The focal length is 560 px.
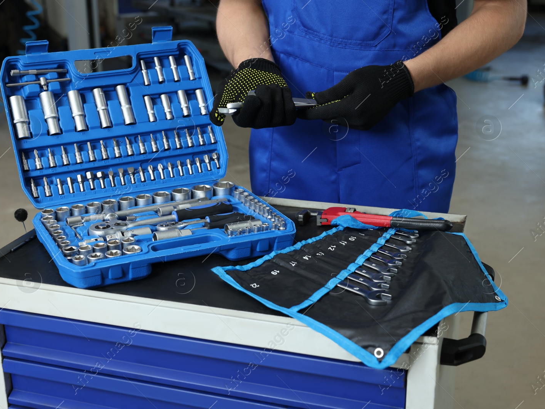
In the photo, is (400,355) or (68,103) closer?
(400,355)

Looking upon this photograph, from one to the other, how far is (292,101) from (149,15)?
436 centimetres

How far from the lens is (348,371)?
662 millimetres

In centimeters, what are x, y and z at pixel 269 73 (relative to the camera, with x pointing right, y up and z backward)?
(0, 24, -102)

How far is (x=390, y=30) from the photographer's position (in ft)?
3.38

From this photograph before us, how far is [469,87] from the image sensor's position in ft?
16.0

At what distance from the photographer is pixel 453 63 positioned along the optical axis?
40.2 inches

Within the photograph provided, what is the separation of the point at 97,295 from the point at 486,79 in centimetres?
497

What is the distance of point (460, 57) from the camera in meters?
1.02

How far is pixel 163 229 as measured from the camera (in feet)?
2.85

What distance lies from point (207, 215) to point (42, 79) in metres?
0.40

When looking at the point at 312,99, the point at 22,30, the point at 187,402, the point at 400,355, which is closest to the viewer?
the point at 400,355

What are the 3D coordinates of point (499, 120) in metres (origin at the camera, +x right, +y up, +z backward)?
(1.62, 0.60, -4.04)

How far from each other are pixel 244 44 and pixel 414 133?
0.40 metres

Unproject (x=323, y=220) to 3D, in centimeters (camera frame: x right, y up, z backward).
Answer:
(9, -3, -98)

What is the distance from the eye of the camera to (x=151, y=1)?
4606 millimetres

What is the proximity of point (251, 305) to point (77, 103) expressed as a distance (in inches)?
21.8

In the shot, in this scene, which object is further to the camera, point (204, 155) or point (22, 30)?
point (22, 30)

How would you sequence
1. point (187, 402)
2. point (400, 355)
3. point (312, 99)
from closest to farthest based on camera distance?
1. point (400, 355)
2. point (187, 402)
3. point (312, 99)

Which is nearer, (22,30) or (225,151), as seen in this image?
(225,151)

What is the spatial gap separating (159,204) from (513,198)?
2371 millimetres

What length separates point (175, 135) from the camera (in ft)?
3.68

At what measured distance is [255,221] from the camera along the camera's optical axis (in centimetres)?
89
